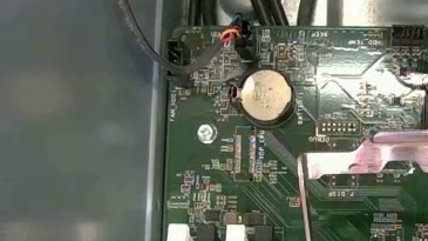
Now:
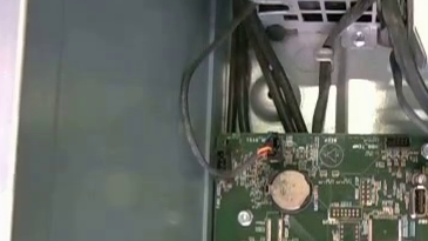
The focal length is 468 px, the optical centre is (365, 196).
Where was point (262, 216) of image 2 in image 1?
[229, 132]
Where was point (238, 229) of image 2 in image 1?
[198, 149]
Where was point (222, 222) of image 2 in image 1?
[176, 140]
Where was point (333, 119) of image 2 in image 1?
[324, 15]
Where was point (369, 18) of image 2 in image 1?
out of view
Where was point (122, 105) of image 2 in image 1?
out of view
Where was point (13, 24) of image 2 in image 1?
out of view
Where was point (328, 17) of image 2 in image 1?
out of view
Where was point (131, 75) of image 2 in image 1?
out of view
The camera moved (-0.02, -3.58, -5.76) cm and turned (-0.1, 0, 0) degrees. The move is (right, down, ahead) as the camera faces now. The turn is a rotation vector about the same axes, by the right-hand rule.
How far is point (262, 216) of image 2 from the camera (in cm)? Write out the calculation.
In image 1: (229, 132)
Lens distortion: small
Without the rotation = (229, 132) rotated by (0.1, 0, 0) degrees = (229, 131)
Shift in y = 131 - 216 = -85 px
Pixels from centre = 131 - 196 = -65 px
Depth = (focal length * move down - pixels from centre * move ahead) / shift = (468 * (-3.58) - (-65) * (-5.76)) / (-85) = (-1675.44 - 374.4) / (-85) = -2049.84 / (-85) = 24.1 cm
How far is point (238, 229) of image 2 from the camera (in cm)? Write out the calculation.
In image 1: (198, 149)
Lens distortion: small
Without the rotation = (198, 149) rotated by (0.1, 0, 0) degrees = (198, 148)
Shift in y = 148 - 229 = -81 px
Pixels from centre = 148 - 196 = -48 px
Depth = (focal length * move down - pixels from centre * move ahead) / shift = (468 * (-3.58) - (-48) * (-5.76)) / (-81) = (-1675.44 - 276.48) / (-81) = -1951.92 / (-81) = 24.1 cm
